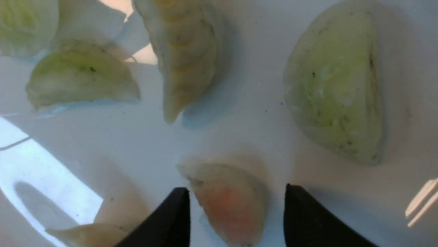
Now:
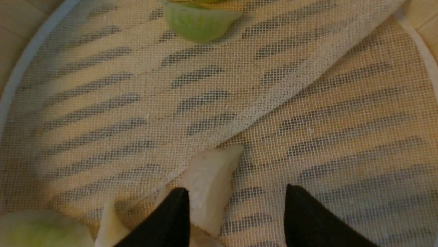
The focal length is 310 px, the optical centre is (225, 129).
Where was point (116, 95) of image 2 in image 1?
out of view
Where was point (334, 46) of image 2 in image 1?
out of view
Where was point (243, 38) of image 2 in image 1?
out of view
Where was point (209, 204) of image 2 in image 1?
out of view
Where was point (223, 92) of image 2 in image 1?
out of view
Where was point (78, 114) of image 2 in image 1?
out of view
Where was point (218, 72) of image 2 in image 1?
out of view
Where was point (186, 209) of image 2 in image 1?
on the gripper
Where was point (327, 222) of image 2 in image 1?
on the gripper
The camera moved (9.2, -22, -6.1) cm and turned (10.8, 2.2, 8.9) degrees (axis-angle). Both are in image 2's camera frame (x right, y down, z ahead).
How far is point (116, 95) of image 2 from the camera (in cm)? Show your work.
Same point in image 1: out of view, so can't triangulate
Depth by eye ≈ 17.6 cm
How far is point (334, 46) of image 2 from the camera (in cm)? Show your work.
Same point in image 1: out of view, so can't triangulate
Depth by eye ≈ 16.1 cm
